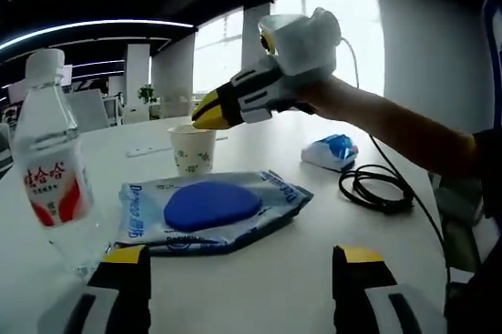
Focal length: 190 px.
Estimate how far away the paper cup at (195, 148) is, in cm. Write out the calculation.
Real size ~ 5.8 cm
Edge pixels: (174, 151), (214, 147)
Apparent size = sqrt((214 - 174)**2 + (151 - 147)**2) = 40 px
Depth = focal length * real size / apparent size = 190 * 5.8 / 40 = 27.6 cm
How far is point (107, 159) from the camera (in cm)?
36.8
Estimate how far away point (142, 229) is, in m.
0.161
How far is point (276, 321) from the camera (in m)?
0.096
